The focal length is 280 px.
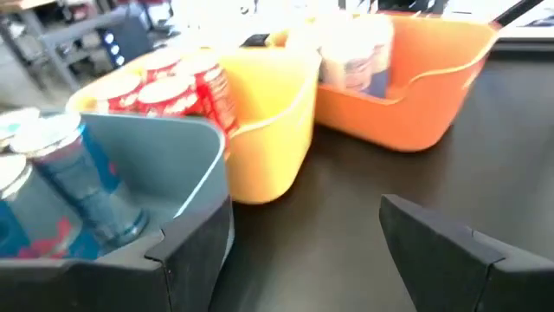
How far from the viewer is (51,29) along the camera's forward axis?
8.777 feet

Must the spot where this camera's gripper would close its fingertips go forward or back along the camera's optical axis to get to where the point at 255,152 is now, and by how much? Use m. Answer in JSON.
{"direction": "forward", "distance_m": 0.158}

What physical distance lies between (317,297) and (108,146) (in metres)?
0.28

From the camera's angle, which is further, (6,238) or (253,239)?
(253,239)

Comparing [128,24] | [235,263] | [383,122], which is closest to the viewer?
[235,263]

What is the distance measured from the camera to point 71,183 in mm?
250

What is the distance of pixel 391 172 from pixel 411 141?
0.154 feet

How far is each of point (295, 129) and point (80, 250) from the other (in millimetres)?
227

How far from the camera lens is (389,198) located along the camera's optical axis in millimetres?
101

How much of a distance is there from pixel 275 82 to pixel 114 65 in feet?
11.37

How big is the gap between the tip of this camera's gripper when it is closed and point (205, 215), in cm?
4.2

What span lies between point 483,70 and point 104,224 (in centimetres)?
64.1

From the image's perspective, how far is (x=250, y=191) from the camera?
0.31 m

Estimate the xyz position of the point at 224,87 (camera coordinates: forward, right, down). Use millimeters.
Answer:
(366, -72, -92)

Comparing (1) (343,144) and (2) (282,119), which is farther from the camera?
(1) (343,144)

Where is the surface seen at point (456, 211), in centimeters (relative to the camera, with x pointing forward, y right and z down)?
(28.7, 18.3, 5.5)

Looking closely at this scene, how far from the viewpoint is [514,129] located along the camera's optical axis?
376mm

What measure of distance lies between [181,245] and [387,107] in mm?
311

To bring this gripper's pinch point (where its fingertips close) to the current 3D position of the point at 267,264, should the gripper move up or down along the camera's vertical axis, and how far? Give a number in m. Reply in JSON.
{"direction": "down", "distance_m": 0.083}

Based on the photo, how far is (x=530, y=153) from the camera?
33.8 cm

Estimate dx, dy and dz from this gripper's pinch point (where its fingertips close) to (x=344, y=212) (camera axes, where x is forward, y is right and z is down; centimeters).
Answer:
(19.5, 6.1, 4.0)

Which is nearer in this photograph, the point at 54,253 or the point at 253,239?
the point at 54,253

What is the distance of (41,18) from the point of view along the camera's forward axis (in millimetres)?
2662

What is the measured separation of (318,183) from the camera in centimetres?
34.3

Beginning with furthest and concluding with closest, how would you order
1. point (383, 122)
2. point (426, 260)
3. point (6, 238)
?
point (383, 122), point (6, 238), point (426, 260)

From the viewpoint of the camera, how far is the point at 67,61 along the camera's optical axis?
9.444 ft

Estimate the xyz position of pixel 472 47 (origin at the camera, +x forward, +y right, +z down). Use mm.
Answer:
(371, 257, -149)
